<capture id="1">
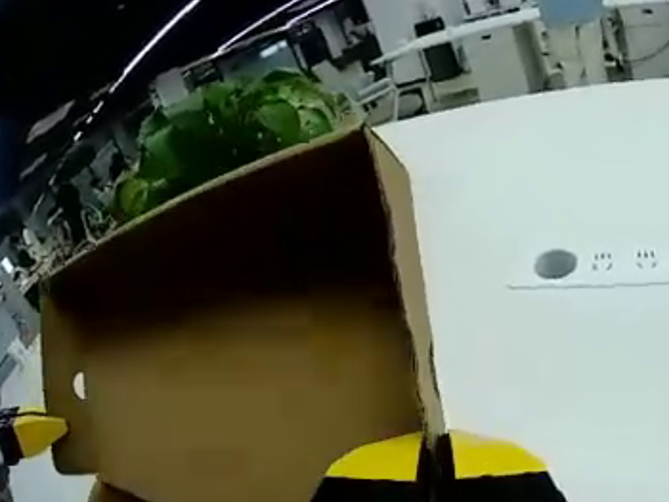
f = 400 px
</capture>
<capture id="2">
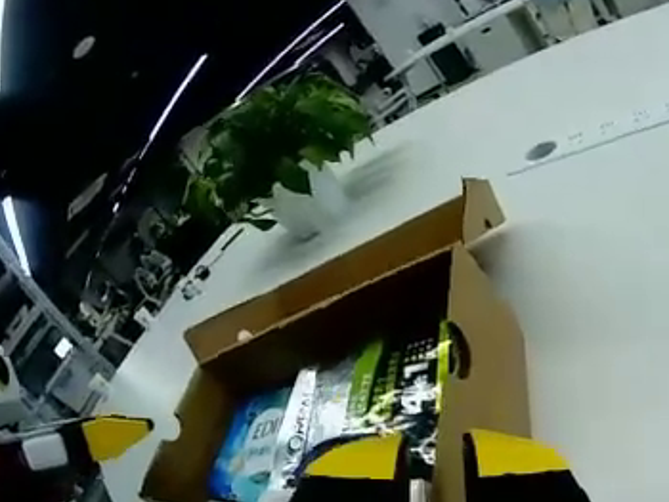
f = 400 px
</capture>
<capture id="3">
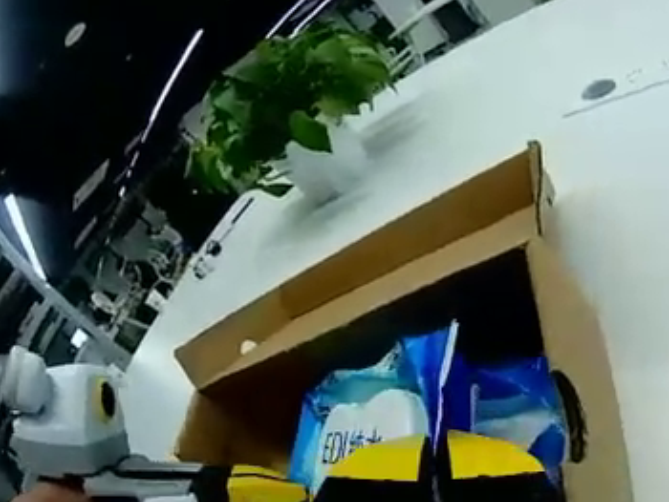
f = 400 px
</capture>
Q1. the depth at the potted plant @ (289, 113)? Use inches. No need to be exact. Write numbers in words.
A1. twenty-three inches

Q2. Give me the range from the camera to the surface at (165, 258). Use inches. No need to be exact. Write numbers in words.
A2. two hundred twenty inches

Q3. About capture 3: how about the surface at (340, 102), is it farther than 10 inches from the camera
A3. yes

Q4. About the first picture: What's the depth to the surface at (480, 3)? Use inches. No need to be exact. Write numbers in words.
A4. one hundred sixty-nine inches

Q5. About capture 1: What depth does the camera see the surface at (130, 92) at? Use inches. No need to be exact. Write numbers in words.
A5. two hundred twelve inches

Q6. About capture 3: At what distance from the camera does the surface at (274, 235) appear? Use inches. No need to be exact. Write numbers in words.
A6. thirty-three inches

